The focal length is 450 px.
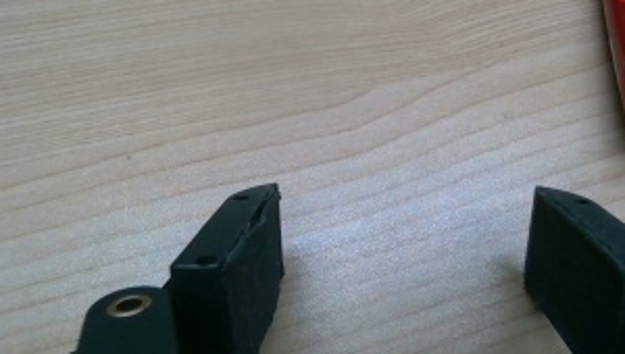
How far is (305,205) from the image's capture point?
0.388 feet

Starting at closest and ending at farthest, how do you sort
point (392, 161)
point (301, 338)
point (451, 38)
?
1. point (301, 338)
2. point (392, 161)
3. point (451, 38)

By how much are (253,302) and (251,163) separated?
0.185 feet

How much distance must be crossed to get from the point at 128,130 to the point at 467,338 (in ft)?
0.352

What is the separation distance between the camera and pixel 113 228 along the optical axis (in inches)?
4.70

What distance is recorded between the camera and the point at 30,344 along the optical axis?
4.14 inches

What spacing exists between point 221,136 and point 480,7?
0.099 meters

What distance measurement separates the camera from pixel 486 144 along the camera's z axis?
12.3cm

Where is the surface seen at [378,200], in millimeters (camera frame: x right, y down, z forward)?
(17, 6, 117)

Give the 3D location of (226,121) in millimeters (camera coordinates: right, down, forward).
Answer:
(-25, -16, 135)

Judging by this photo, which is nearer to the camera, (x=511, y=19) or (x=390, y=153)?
(x=390, y=153)

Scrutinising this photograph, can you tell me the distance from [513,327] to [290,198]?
0.063m

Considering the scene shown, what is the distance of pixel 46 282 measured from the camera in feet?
0.371

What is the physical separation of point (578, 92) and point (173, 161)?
0.121m

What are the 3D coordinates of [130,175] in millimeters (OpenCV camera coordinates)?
(-49, 0, 127)

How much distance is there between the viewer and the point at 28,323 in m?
0.108

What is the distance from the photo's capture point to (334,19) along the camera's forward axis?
0.155 meters

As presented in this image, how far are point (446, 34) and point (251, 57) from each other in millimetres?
65

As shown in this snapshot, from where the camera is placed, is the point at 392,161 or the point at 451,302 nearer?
the point at 451,302

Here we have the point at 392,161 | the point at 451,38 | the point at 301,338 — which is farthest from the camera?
the point at 451,38

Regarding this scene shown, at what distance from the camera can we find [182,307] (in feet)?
0.221

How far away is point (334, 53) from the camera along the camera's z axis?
147 millimetres

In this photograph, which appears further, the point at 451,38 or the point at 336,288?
the point at 451,38
